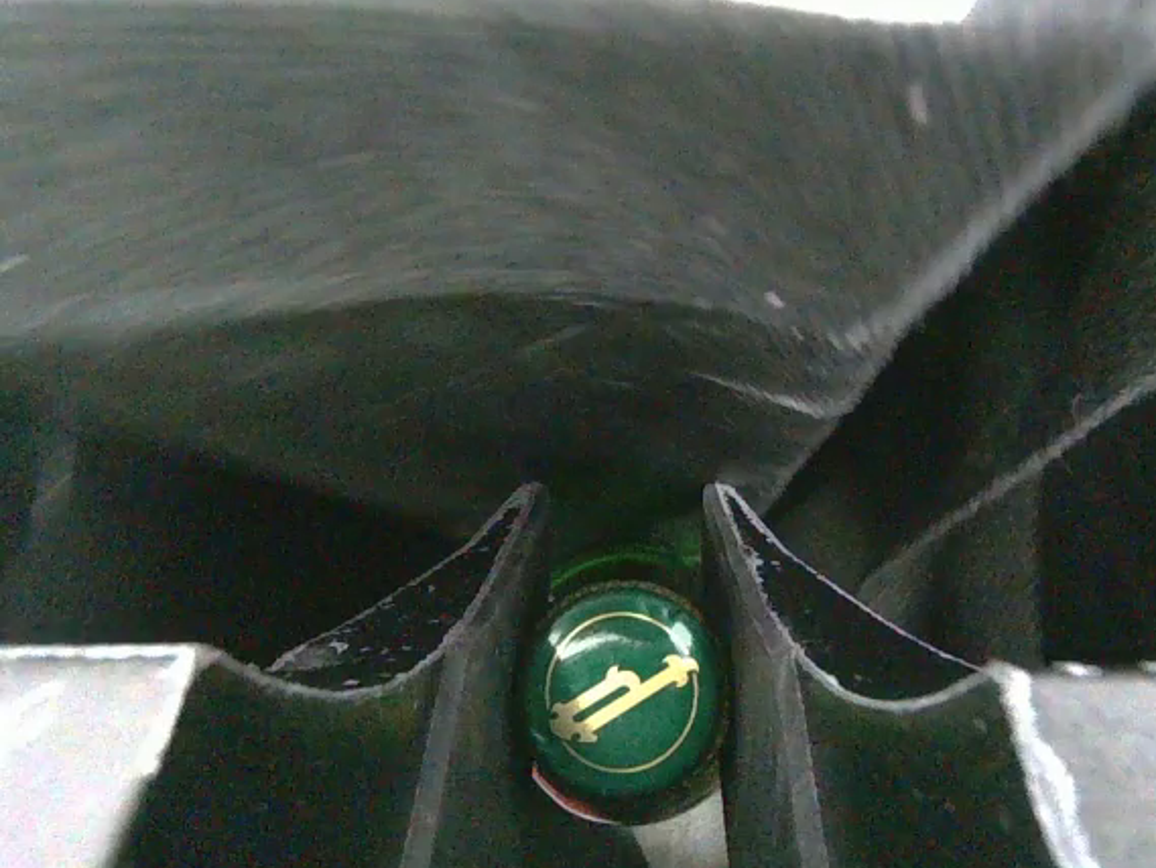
width (the green cap at (624, 679)): 2.7 cm
